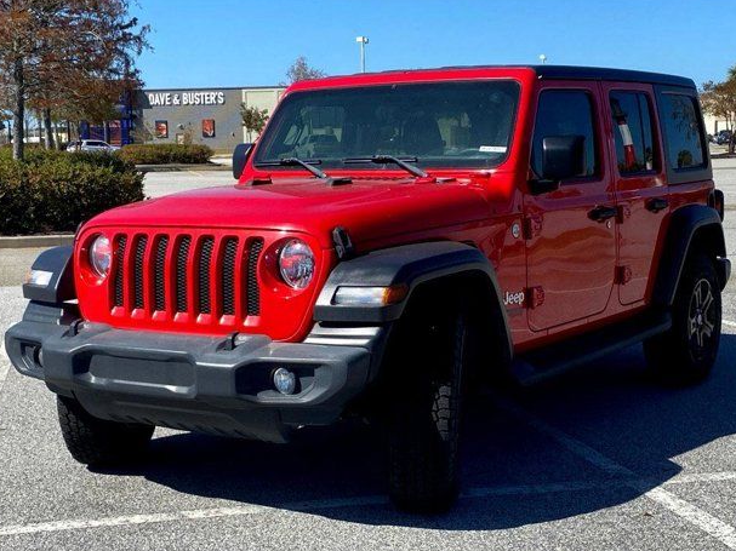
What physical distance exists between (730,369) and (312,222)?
4221 millimetres

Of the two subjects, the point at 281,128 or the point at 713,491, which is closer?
the point at 713,491

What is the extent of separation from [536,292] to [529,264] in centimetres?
16

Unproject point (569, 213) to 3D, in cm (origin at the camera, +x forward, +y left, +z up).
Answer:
(563, -103, 32)

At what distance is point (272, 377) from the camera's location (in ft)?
13.5

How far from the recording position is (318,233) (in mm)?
4263

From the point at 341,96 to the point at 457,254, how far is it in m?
1.84

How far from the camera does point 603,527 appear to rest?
443 centimetres

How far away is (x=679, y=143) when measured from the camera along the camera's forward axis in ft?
23.1

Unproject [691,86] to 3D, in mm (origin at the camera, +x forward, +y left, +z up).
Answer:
(7414, -2184, 1276)

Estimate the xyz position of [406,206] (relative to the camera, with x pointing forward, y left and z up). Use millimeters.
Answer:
(4668, -165, 293)

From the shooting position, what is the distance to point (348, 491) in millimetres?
4921

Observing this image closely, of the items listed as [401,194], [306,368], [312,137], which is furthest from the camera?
[312,137]

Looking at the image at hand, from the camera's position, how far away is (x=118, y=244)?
4656 millimetres

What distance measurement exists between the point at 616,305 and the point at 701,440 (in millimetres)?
882

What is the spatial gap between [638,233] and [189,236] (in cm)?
294

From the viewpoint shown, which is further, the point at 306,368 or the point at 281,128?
the point at 281,128

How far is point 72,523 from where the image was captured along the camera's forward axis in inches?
178

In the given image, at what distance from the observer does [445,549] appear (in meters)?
4.20

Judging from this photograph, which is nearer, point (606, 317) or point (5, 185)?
point (606, 317)

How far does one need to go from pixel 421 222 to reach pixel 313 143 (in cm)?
149

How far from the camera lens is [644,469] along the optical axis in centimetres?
522

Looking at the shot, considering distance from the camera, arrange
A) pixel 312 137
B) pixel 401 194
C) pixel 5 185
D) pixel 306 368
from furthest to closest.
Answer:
pixel 5 185, pixel 312 137, pixel 401 194, pixel 306 368
